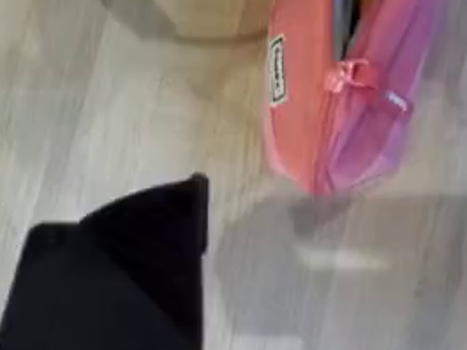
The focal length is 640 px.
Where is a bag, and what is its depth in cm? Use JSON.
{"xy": [340, 101], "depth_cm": 30.5}
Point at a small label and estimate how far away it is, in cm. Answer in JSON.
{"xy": [277, 83], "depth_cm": 34.8}
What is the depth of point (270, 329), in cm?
37.7
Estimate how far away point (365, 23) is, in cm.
30.8
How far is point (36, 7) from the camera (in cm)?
44.9
